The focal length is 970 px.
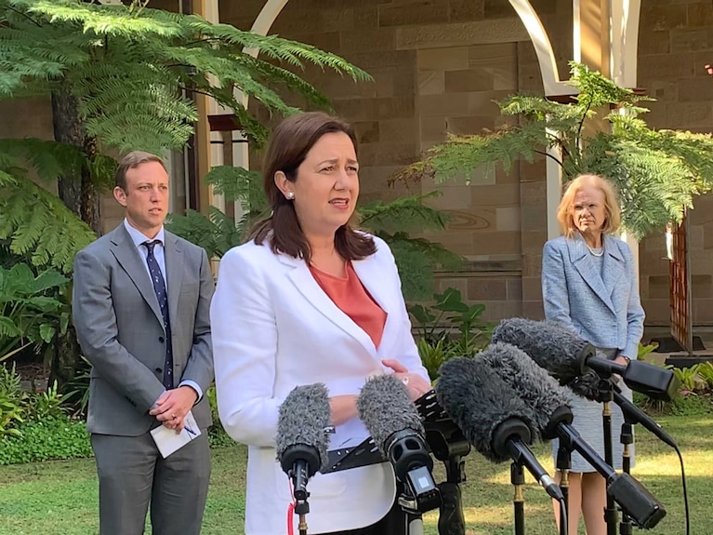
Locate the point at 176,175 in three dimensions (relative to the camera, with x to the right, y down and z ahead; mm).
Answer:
(-2490, -1271, 13450)

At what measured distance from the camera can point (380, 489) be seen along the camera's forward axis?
2264 mm

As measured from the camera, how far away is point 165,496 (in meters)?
3.75

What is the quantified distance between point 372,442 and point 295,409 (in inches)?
11.9

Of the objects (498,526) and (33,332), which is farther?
(33,332)

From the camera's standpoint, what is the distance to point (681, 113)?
13202 millimetres

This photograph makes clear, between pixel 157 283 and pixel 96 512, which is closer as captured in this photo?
pixel 157 283

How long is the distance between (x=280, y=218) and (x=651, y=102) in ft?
38.5

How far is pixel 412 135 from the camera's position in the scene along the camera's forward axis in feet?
46.7

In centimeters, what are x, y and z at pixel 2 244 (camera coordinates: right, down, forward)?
(-377, -25, 1037)

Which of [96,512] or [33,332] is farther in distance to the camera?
[33,332]

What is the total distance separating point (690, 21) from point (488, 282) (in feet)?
14.6

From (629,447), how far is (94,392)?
2.08 metres

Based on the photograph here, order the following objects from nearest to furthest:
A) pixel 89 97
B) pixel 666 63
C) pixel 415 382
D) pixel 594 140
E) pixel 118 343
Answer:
pixel 415 382, pixel 118 343, pixel 89 97, pixel 594 140, pixel 666 63

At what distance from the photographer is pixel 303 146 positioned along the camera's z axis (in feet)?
7.42

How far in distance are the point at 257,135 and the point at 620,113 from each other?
316 centimetres

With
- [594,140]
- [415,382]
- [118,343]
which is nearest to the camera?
[415,382]

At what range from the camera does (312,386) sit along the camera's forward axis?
6.44 ft

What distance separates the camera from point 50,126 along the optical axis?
49.7 ft

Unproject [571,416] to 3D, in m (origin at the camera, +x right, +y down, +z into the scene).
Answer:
(0.42, 0.29, 1.90)

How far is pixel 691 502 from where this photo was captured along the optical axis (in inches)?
223

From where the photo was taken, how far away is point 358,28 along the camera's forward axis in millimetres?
14281

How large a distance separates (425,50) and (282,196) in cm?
1217
